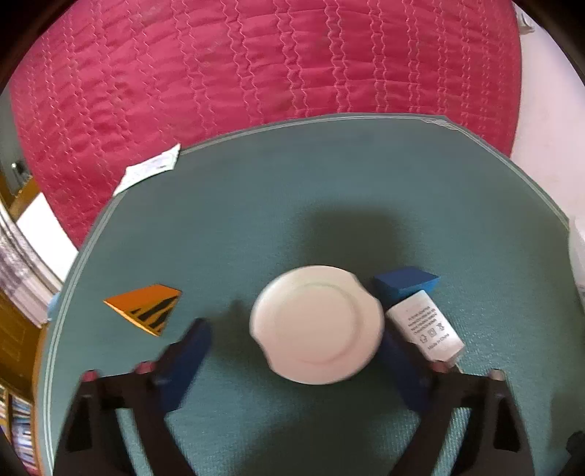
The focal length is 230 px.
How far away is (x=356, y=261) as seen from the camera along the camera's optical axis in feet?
0.521

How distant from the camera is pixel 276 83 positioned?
0.363 m

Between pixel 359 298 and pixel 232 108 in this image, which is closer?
pixel 359 298

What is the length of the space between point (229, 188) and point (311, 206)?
10.7 centimetres

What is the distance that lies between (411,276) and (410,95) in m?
0.541

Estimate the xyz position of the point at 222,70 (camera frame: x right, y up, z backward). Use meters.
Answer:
(-0.146, 0.378, -0.320)

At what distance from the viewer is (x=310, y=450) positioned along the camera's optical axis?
8.4 cm

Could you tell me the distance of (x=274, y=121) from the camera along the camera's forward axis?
0.422 metres

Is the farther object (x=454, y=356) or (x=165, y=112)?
(x=165, y=112)

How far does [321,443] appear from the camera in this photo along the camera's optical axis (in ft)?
0.283

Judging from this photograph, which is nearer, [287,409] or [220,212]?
[287,409]

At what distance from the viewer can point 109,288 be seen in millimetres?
175

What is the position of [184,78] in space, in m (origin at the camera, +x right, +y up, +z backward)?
(-0.226, 0.367, -0.311)

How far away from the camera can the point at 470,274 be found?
134 mm

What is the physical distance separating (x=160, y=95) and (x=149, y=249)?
0.379 metres

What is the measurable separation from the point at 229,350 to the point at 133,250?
172mm

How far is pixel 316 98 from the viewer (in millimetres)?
397

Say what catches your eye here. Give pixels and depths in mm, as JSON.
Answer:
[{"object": "counter", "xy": [329, 205], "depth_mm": 203}, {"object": "white plate", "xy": [317, 324], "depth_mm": 108}, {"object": "charger", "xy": [426, 325], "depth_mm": 99}]
